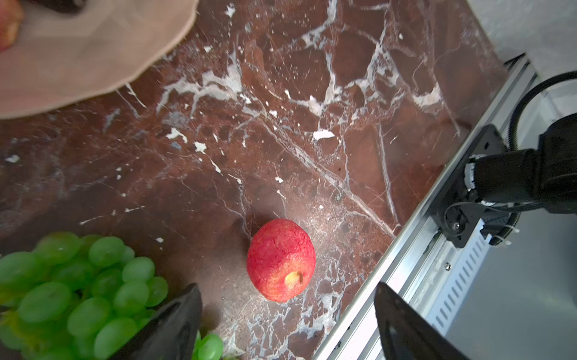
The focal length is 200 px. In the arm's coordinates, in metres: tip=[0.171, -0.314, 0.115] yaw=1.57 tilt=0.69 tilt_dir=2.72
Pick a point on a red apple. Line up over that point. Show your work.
Red apple: pixel (281, 261)
Where the gripper would land: (260, 266)
Gap right in the picture: about 0.015 m
Gap up in the picture: about 0.003 m
Picture right, in the arm's axes = (cos(yaw), sin(yaw)) = (cos(1.57), sin(1.57)) = (0.001, 1.000)
Picture up, in the arm's axes = (-sin(yaw), cos(yaw)) = (-1.000, 0.001)
Move = gap right * picture right + gap up * picture up = 0.015 * (0.001, 1.000) + 0.003 * (-1.000, 0.001) = (-0.003, 0.015) m
Target = tip + move = (0.171, -0.314) + (-0.003, 0.015) = (0.168, -0.299) m
Length of the move = sqrt((-0.003)^2 + 0.015^2) = 0.015 m
Lined up before the move (within 0.02 m)? 0.015 < 0.02, so yes
